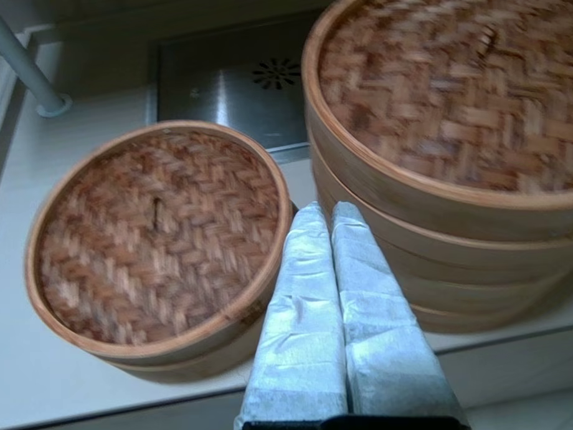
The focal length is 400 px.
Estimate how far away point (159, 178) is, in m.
0.433
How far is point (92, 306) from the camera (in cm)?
37.4
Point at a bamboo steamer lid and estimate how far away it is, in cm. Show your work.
Position in the image: (160, 229)
Endpoints: (122, 366), (191, 122)
Apparent size = √((191 − 122)² + (366 − 122)²) = 254 px
Physical size ≈ 26.0 cm
Depth = focal length × physical size / apparent size = 400 × 26.0 / 254 = 40.9 cm
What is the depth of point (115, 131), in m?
0.577
